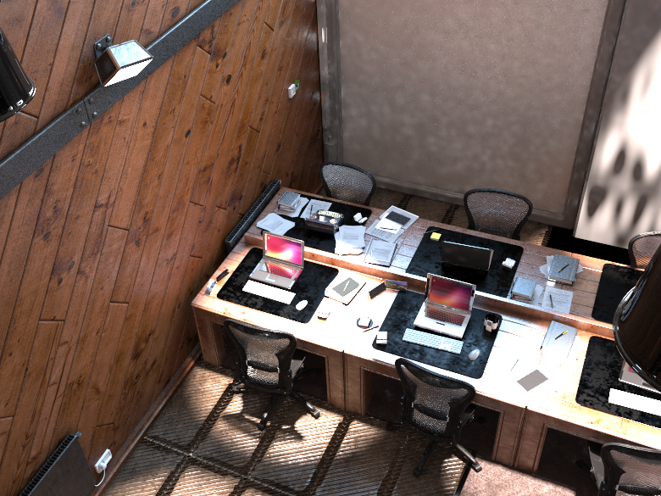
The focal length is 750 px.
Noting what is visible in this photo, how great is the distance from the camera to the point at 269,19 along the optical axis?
21.4 ft

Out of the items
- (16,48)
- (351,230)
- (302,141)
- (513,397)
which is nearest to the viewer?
(16,48)

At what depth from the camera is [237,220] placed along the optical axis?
686cm

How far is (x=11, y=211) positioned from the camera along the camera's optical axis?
164 inches

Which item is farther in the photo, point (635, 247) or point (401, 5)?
point (401, 5)

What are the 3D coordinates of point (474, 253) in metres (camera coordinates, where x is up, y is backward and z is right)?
(-0.05, -6.20, 1.17)

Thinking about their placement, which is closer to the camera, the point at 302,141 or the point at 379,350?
the point at 379,350

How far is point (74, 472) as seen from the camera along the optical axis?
205 inches

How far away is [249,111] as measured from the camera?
6.58 metres

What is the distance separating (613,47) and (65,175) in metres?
4.66

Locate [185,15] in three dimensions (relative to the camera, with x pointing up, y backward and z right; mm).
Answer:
(1658, -5328, -1038)

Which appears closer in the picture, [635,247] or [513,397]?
[513,397]

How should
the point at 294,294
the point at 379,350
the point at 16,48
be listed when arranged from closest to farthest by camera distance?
the point at 16,48 → the point at 379,350 → the point at 294,294

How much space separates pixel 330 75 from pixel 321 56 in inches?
9.6

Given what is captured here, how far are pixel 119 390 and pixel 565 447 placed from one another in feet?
11.3

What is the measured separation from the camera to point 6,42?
8.01 ft

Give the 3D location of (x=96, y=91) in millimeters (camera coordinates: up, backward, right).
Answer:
(959, -4535, -1434)

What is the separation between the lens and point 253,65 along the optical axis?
21.2ft

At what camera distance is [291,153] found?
300 inches

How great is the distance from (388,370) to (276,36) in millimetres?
3145

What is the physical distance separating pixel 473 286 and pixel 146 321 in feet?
8.32

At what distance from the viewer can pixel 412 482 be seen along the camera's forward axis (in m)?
5.70

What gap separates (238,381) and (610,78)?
3.97m
